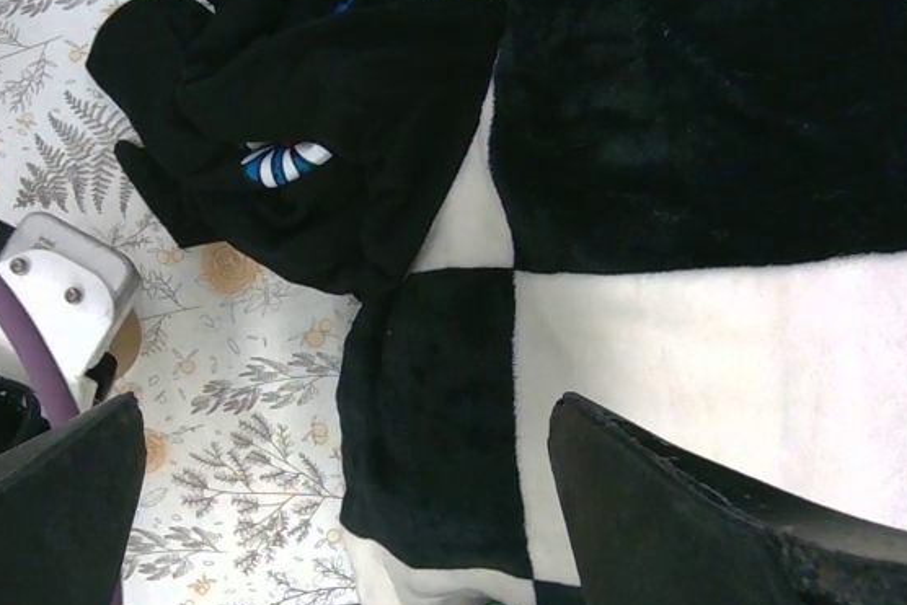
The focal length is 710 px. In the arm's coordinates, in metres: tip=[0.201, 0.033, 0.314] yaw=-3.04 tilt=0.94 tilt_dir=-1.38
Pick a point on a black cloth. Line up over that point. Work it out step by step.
Black cloth: pixel (304, 119)
Going straight down, the gripper lands at: (401, 382)
Gap right in the picture ≈ -0.045 m
Gap up in the picture ≈ 0.131 m
Picture right, in the arm's axes = (cos(yaw), sin(yaw)) = (cos(-3.04), sin(-3.04)) = (-0.995, -0.101)
Picture up, in the arm's axes = (-sin(yaw), cos(yaw)) = (0.101, -0.995)
Move = gap right * picture right + gap up * picture up = -0.045 * (-0.995, -0.101) + 0.131 * (0.101, -0.995) = (0.058, -0.126) m
Target = tip + move = (0.201, 0.033) + (0.058, -0.126) = (0.259, -0.093) m
Length of the move = sqrt(0.058^2 + (-0.126)^2) = 0.139 m
Lined up before moving (within 0.02 m)? 0.139 >= 0.02, so no
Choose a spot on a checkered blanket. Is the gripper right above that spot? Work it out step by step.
Checkered blanket: pixel (712, 168)
Going straight down, the gripper lands at: (401, 382)
Gap right in the picture ≈ 0.122 m
Gap up in the picture ≈ 0.081 m
Picture right, in the arm's axes = (cos(yaw), sin(yaw)) = (cos(-3.04), sin(-3.04)) = (-0.995, -0.101)
Picture up, in the arm's axes = (-sin(yaw), cos(yaw)) = (0.101, -0.995)
Move = gap right * picture right + gap up * picture up = 0.122 * (-0.995, -0.101) + 0.081 * (0.101, -0.995) = (-0.113, -0.093) m
Target = tip + move = (0.201, 0.033) + (-0.113, -0.093) = (0.088, -0.060) m
Length of the move = sqrt((-0.113)^2 + (-0.093)^2) = 0.146 m
Lined up (within 0.02 m)? 0.146 >= 0.02, so no
